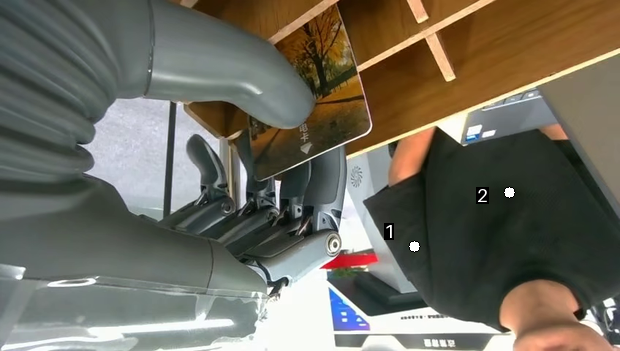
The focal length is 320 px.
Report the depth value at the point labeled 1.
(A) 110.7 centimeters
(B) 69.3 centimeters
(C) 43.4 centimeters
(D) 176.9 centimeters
B
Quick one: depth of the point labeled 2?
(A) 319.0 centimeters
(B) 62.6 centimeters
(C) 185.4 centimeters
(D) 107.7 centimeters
B
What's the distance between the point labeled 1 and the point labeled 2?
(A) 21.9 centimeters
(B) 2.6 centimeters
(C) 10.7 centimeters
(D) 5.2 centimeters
A
